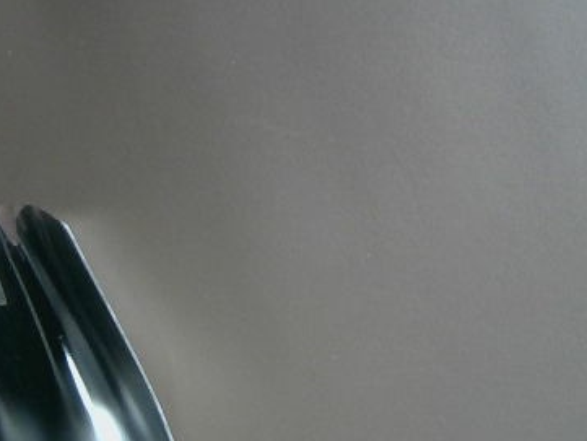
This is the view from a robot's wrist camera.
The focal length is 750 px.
- the spot at pixel (267,139) distance from lens: 27.5 cm
- lens-to-spot at pixel (301,62) distance: 27.4 cm
- distance from camera to the spot at pixel (194,75): 27.1 cm
- the spot at pixel (405,119) camera depth: 27.7 cm
- the spot at pixel (96,428) camera distance: 25.7 cm
- depth at the spot at pixel (290,436): 28.2 cm
- the spot at pixel (348,310) depth estimate: 28.0 cm
